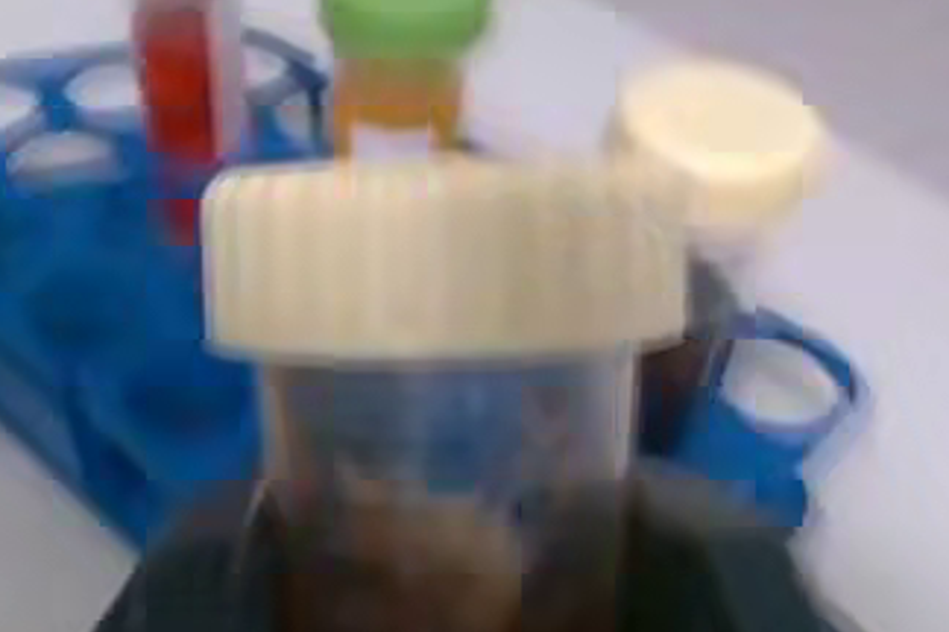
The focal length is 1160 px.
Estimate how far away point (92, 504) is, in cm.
27.3
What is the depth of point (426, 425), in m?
0.074
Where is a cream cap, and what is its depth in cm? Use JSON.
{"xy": [446, 256], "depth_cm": 7.2}
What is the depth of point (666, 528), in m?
0.080
